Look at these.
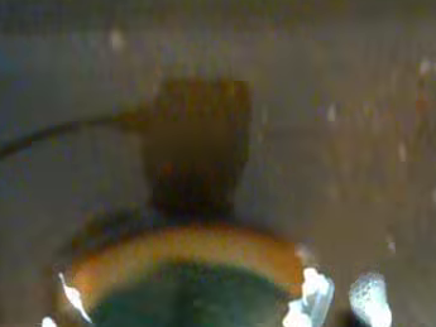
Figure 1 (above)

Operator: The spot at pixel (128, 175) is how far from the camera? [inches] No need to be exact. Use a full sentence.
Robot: From the viewpoint of this photo, the spot at pixel (128, 175) is 4 in away.
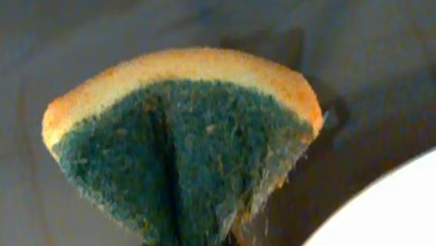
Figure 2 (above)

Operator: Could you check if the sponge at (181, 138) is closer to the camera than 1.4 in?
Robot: no
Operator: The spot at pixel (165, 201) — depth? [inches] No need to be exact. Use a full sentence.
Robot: From the lens, the spot at pixel (165, 201) is about 3 in away.
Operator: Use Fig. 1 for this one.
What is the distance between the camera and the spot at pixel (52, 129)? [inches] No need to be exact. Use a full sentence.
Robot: In camera coordinates, the spot at pixel (52, 129) has a depth of 4 in.
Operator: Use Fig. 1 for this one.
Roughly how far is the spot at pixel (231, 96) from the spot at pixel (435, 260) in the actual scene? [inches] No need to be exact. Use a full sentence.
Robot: The distance separating the spot at pixel (231, 96) and the spot at pixel (435, 260) is roughly 3 in.
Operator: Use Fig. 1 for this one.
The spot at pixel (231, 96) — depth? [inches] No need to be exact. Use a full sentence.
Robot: The camera sees the spot at pixel (231, 96) at a depth of 4 in.
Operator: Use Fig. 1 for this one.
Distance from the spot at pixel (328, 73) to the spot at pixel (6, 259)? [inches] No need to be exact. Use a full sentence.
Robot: Measured in 3D, the distance from the spot at pixel (6, 259) to the spot at pixel (328, 73) is 4 in.
